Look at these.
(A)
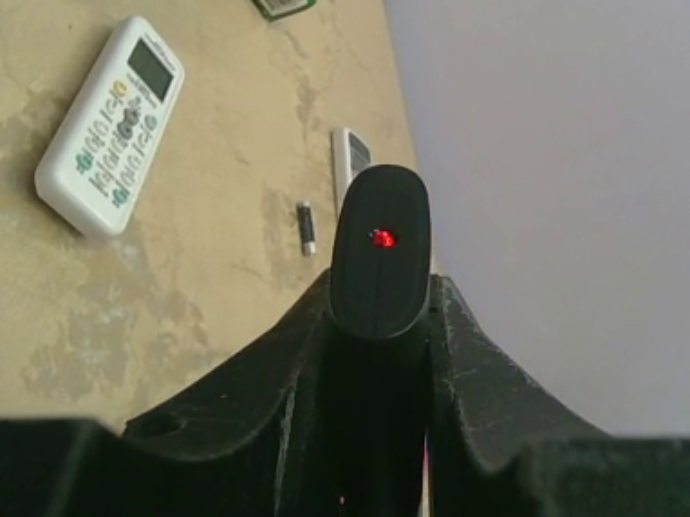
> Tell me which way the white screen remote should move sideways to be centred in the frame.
Right
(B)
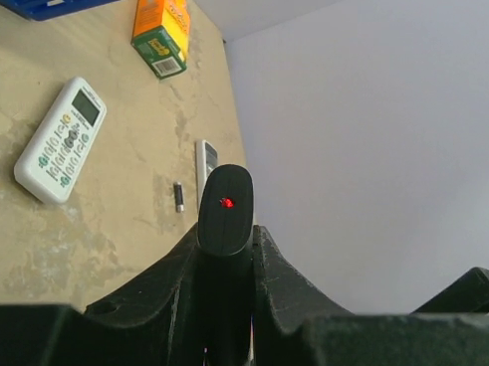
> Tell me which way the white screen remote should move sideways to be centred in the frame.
Right
